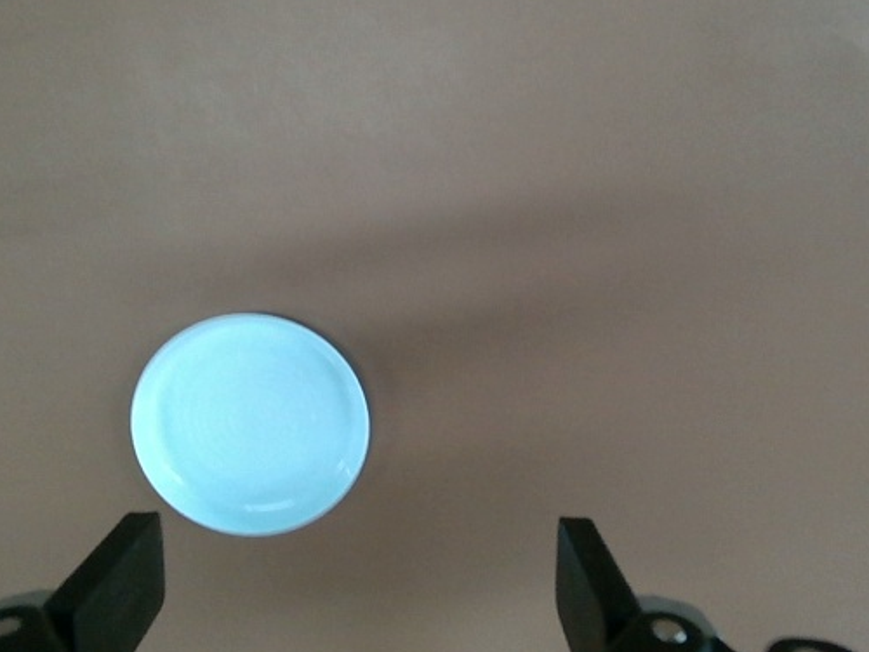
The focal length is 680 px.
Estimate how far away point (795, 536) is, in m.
0.602
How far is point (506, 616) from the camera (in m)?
0.599
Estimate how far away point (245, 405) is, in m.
0.541
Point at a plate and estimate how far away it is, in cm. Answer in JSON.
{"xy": [249, 421], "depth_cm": 54.4}
